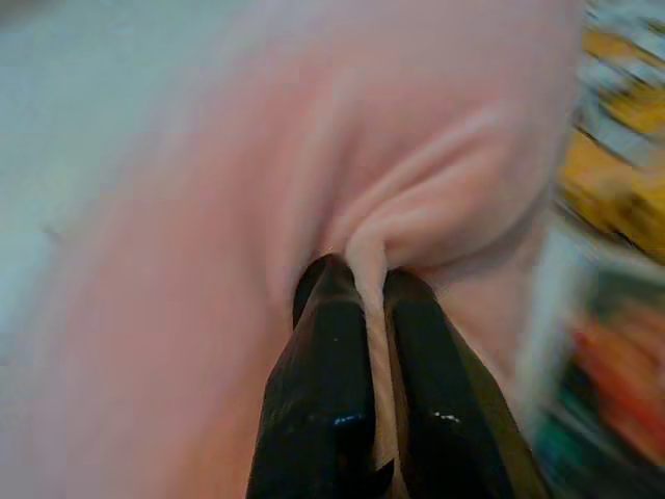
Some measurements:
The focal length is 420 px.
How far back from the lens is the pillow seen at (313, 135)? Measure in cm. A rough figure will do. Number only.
11
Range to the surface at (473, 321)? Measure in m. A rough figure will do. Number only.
0.10
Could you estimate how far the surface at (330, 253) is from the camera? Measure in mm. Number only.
97
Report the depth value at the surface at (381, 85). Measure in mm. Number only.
107
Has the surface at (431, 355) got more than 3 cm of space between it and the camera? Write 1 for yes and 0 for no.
1
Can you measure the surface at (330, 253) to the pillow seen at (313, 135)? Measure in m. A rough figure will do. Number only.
0.03
